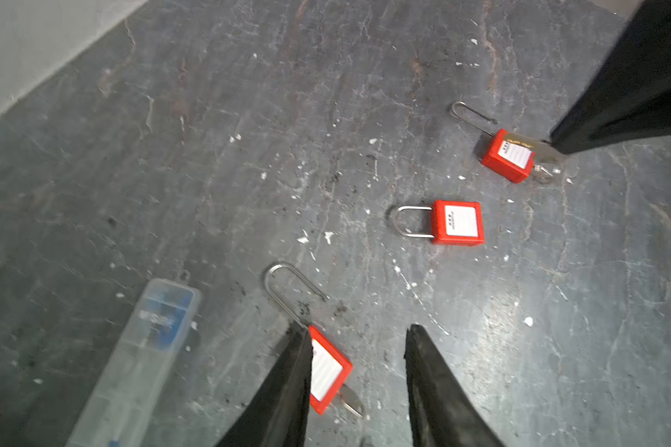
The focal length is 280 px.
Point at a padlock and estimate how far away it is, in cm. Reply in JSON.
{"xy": [456, 218], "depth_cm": 26.6}
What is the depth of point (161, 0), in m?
0.355
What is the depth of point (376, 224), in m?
0.278
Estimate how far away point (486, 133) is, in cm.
32.6
